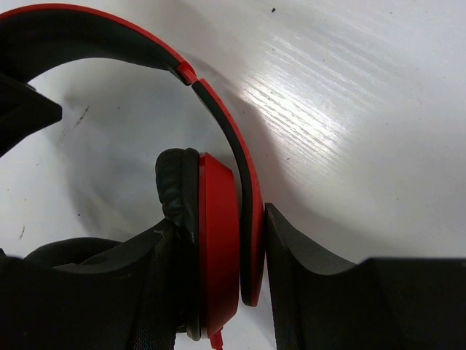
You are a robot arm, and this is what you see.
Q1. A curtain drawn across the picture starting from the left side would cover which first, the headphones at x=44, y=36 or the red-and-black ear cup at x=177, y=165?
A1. the headphones

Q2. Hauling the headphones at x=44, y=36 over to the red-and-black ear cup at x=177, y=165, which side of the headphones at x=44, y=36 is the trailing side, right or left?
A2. left

